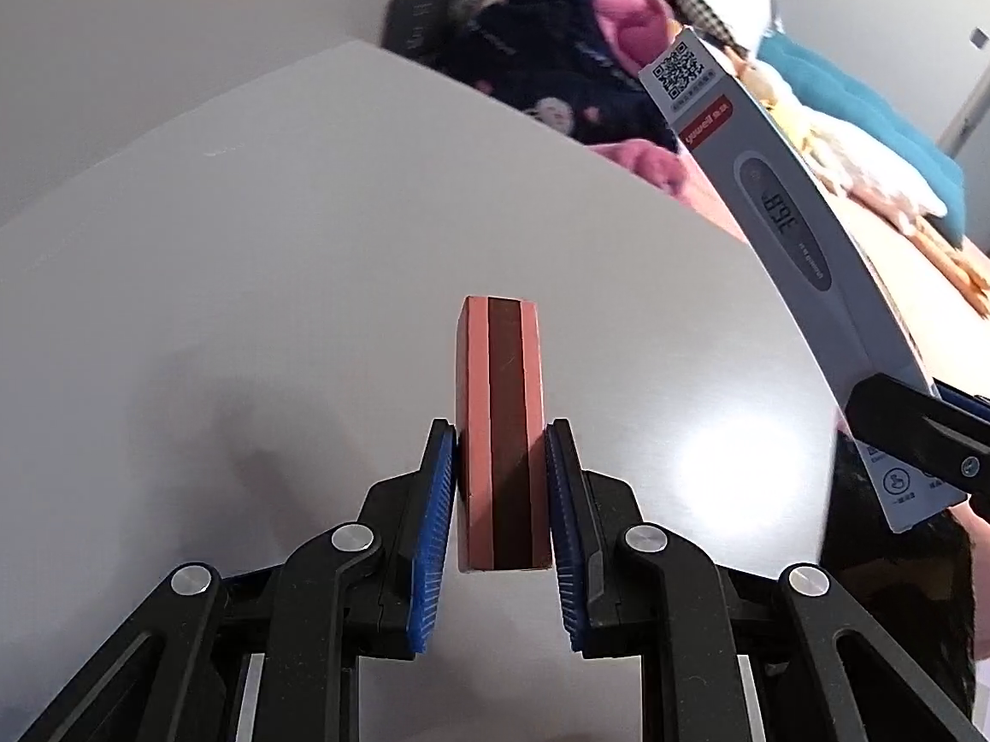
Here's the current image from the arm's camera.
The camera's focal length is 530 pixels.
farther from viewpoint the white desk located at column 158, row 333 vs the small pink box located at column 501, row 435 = white desk
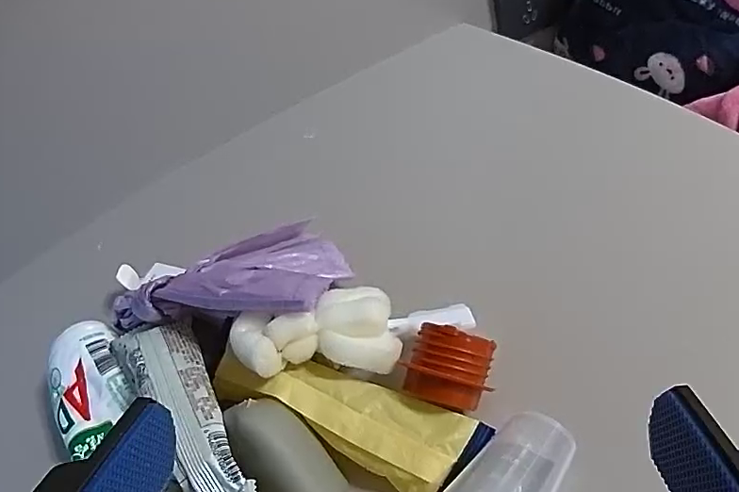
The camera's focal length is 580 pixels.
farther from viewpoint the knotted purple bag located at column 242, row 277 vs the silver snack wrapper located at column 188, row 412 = knotted purple bag
